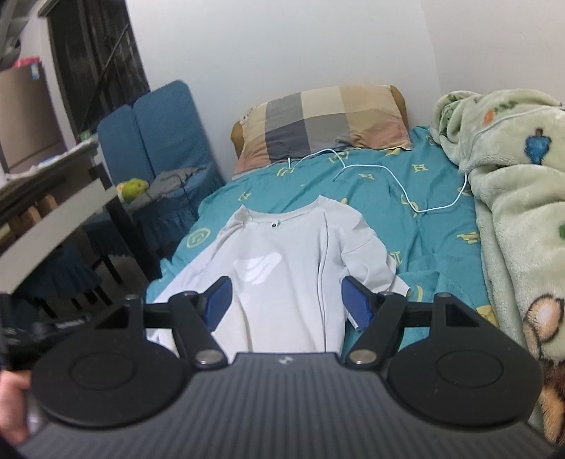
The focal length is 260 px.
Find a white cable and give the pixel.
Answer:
[399, 183]

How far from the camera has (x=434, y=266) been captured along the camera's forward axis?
38.4 centimetres

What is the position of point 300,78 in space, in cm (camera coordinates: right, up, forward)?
(6.9, 69.7, 116.8)

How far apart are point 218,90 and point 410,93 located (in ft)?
3.296

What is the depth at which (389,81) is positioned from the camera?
3.660ft

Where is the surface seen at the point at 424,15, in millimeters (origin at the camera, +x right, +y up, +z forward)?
(698, 1029, 885)

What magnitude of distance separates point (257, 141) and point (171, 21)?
3.046 feet

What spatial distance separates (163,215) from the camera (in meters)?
1.093

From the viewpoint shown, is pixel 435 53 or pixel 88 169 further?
pixel 435 53

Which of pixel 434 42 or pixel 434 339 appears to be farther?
pixel 434 42

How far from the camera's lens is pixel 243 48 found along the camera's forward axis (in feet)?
3.665

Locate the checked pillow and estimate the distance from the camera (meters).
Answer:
(321,123), 1.004 meters

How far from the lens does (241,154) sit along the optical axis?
1.238 m

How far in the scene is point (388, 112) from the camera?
0.961 meters

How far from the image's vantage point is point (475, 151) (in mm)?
394

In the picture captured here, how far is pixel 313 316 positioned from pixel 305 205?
374mm

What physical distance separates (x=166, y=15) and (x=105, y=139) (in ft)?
2.723

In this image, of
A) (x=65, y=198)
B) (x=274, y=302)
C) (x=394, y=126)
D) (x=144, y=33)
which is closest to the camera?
(x=274, y=302)

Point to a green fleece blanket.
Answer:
(518, 197)

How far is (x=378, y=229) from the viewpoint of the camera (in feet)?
1.632

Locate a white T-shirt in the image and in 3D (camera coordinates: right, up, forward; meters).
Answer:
(282,261), at (-0.007, -0.073, 0.450)
